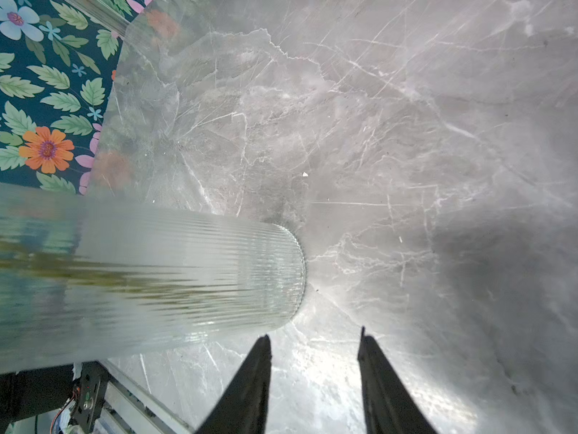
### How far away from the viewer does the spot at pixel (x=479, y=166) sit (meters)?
0.136m

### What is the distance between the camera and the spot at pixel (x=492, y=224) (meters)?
0.128m

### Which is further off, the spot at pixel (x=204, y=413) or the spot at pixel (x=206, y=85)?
The spot at pixel (x=206, y=85)

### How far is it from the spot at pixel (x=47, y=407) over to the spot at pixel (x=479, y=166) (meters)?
0.570m

